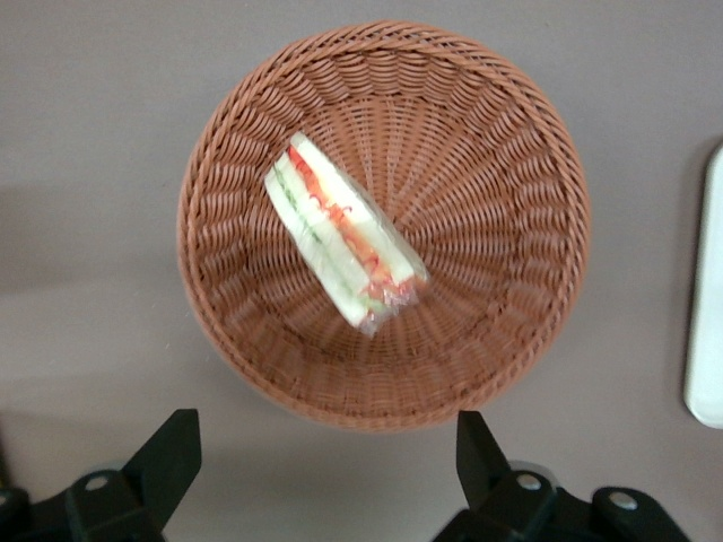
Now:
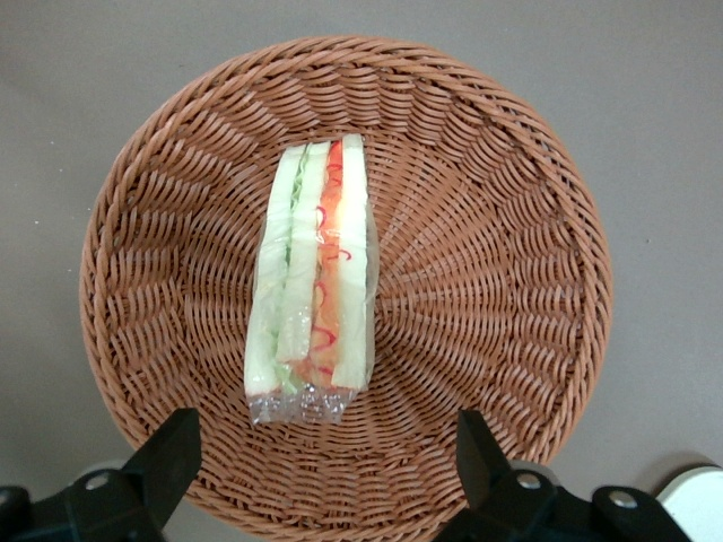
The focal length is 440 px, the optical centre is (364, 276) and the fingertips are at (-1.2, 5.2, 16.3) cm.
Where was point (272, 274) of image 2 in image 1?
[316, 254]
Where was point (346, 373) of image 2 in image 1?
[398, 272]
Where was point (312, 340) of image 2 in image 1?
[366, 270]
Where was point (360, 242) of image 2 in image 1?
[350, 195]
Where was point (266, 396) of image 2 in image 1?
[365, 319]
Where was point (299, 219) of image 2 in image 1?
[306, 212]
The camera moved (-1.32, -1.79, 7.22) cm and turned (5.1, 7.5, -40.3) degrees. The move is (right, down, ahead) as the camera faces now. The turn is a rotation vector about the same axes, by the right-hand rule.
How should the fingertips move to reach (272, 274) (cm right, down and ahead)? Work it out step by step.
In image 1: (316, 254)
Lens distortion: small
With the camera's turn undone = (316, 254) rotated by (-5.1, -7.5, 40.3) degrees = (274, 244)
Shift in y = 244 − 274 = -30 px
Pixels from centre = 244 − 276 = -32 px
Depth = (focal length × move down − pixels from centre × move ahead) / shift = (440 × (-1.79) − (-32) × 7.22) / (-30) = (-787.6 − (-231.04)) / (-30) = -556.56 / (-30) = 18.6 cm
Right of the camera = (x − centre x) × depth / focal length = (272 − 364) × 18.6 / 440 = -3.9 cm
Down from the camera = (y − centre y) × depth / focal length = (274 − 276) × 18.6 / 440 = -0.1 cm
From the fingertips = (right, down, depth) − fingertips = (-3.9, -0.1, 18.6) − (-1.2, 5.2, 16.3) = (-2.7, -5.3, 2.3) cm
Between the fingers? no
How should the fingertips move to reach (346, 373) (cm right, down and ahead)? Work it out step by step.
In image 1: (398, 272)
Lens distortion: small
With the camera's turn undone = (398, 272) rotated by (-5.1, -7.5, 40.3) degrees = (326, 312)
Shift in y = 312 − 373 = -61 px
Pixels from centre = 312 − 276 = 36 px
Depth = (focal length × move down − pixels from centre × move ahead) / shift = (440 × (-1.79) − 36 × 7.22) / (-61) = (-787.6 − 259.92) / (-61) = -1047.52 / (-61) = 17.2 cm
Right of the camera = (x − centre x) × depth / focal length = (346 − 364) × 17.2 / 440 = -0.7 cm
Down from the camera = (y − centre y) × depth / focal length = (373 − 276) × 17.2 / 440 = 3.8 cm
From the fingertips = (right, down, depth) − fingertips = (-0.7, 3.8, 17.2) − (-1.2, 5.2, 16.3) = (0.5, -1.4, 0.9) cm
Between the fingers? maybe
